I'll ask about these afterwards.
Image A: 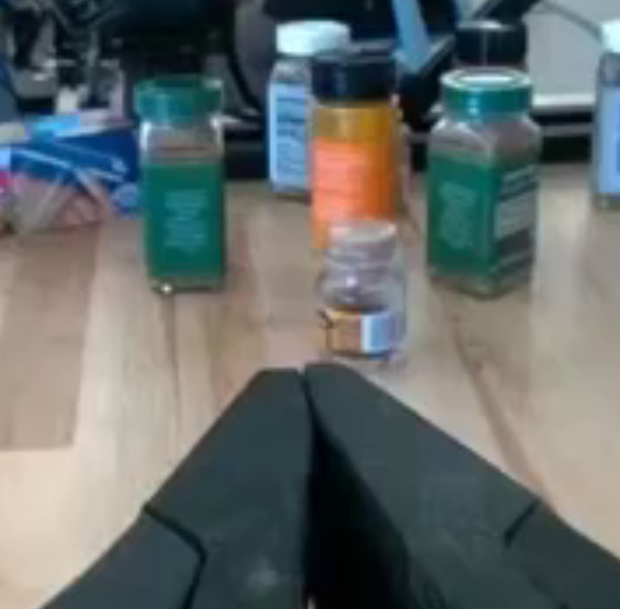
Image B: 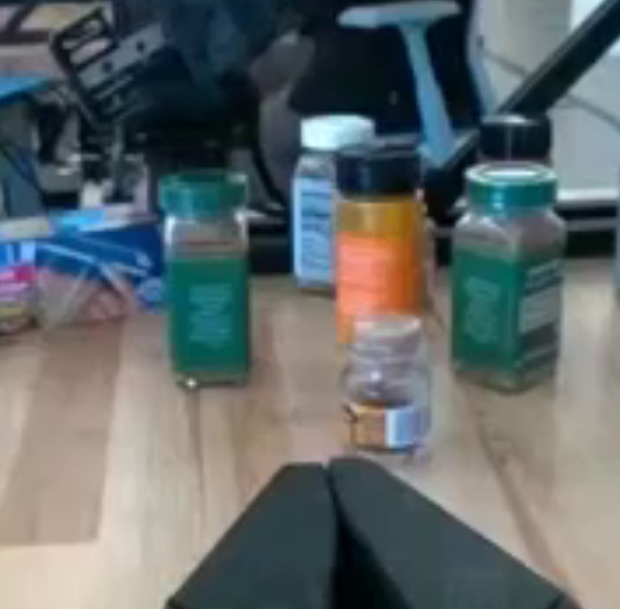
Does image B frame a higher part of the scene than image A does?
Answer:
yes
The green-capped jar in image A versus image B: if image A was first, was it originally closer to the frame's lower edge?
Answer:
no
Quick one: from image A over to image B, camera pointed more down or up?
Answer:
up
